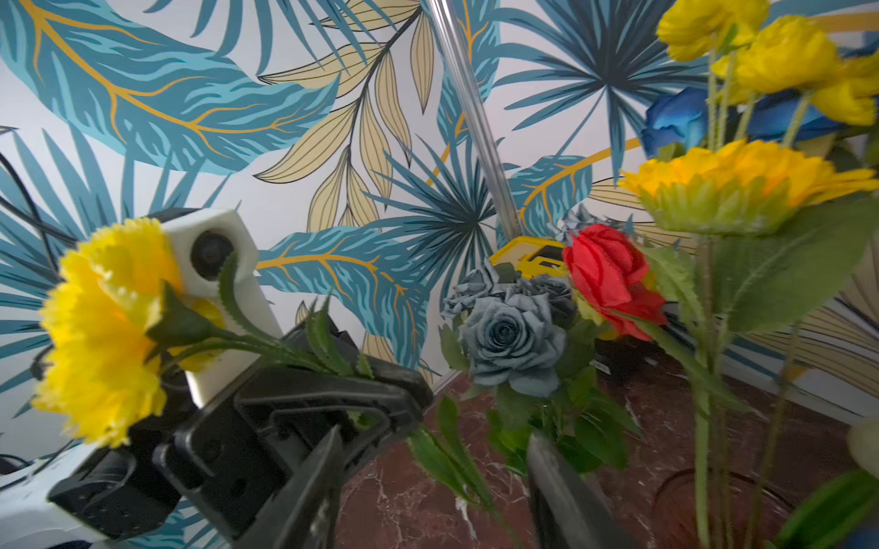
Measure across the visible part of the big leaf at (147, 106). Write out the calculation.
Real size ≈ 16.8 cm
Edges: (132, 151), (171, 39)
Apparent size = sqrt((171 - 132)^2 + (151 - 39)^2) = 119 px
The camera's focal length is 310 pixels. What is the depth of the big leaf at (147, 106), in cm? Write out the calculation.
Depth = focal length * real size / apparent size = 310 * 16.8 / 119 = 43.8 cm
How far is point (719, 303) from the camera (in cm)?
19.3
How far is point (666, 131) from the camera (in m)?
0.252
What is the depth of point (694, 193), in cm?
16.5
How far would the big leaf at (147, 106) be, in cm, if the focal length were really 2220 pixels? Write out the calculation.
Depth = focal length * real size / apparent size = 2220 * 16.8 / 119 = 313.4 cm
